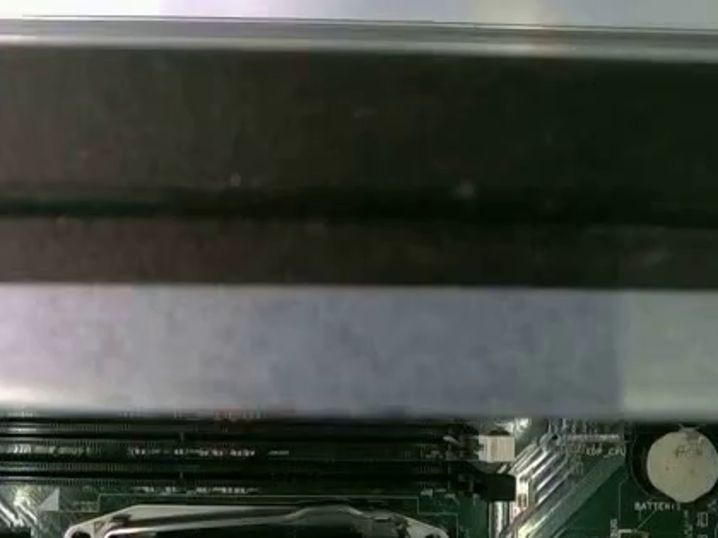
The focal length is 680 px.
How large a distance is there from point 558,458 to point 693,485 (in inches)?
1.39

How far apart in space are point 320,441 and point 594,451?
2.96 inches

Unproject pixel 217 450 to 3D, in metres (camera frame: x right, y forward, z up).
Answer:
(-0.037, 0.175, -0.048)

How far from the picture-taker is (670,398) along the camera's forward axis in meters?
0.117

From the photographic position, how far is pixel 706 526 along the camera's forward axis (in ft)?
0.629

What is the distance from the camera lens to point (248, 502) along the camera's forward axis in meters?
0.175

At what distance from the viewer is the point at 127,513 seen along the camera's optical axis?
17.2 centimetres

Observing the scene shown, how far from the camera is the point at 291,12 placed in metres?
0.207

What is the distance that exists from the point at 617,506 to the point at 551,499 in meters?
0.019

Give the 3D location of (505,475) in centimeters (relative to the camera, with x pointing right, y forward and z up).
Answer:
(3.8, 18.1, -5.5)

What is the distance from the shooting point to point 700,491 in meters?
0.186

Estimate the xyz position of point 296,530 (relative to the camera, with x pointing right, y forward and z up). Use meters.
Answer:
(-0.016, 0.175, -0.069)

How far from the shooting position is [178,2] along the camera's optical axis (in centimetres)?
20.2

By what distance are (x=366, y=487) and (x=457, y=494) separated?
2.5 centimetres

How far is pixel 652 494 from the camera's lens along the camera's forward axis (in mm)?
190

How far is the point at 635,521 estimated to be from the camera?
18.9cm
